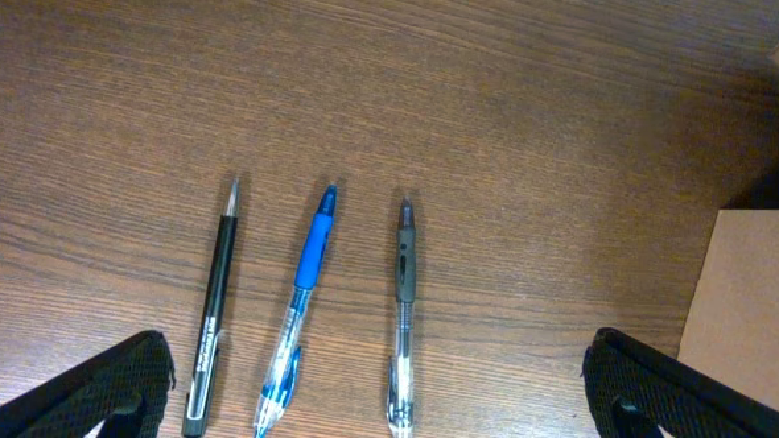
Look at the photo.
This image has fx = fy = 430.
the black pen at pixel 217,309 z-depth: 22.4 cm
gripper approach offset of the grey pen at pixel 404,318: 11.4 cm
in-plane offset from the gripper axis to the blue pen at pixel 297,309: left: 4.6 cm, then down: 8.0 cm
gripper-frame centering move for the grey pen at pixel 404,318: right: 1.1 cm, then down: 9.0 cm
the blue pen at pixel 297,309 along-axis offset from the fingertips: 10.9 cm
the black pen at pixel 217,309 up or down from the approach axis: down
